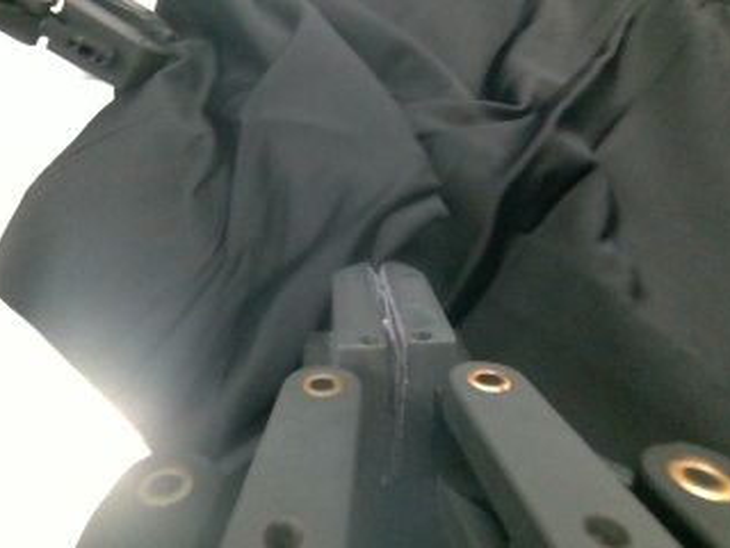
The distance from the camera to pixel (3, 421) comes out to 0.13 metres.
In this image, the depth of pixel (217, 327) is roughly 0.14 metres.
Relative to the camera, pixel (544, 208) sits at a depth of 0.14 metres.
Relative to the camera, pixel (528, 133) sits at a depth of 0.14 metres.
Looking through the camera, pixel (183, 327) is about 0.14 metres away.
